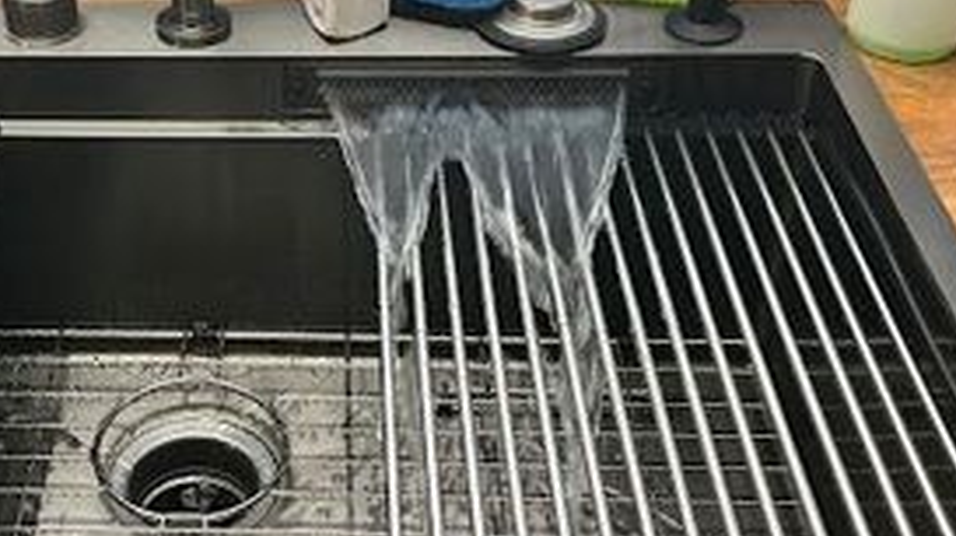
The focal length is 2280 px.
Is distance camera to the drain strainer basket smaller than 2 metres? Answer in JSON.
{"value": true}
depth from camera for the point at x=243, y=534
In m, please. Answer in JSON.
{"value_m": 1.21}
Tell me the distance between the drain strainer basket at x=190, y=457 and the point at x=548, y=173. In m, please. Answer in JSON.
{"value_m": 0.26}
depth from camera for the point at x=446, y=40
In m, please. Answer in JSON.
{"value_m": 1.29}
